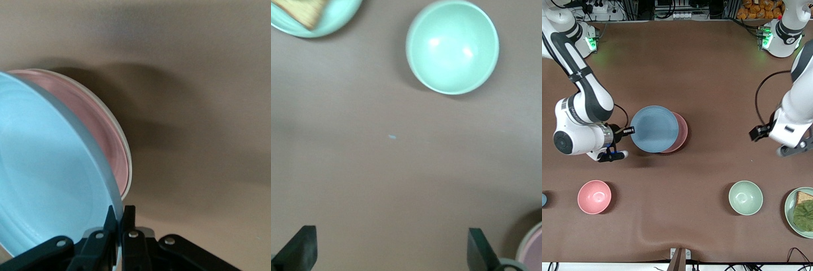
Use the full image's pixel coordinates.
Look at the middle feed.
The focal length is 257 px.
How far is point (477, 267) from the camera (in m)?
0.127
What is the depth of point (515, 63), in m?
0.432
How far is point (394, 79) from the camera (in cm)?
44.2
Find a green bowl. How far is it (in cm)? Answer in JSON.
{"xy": [452, 46], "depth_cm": 41.8}
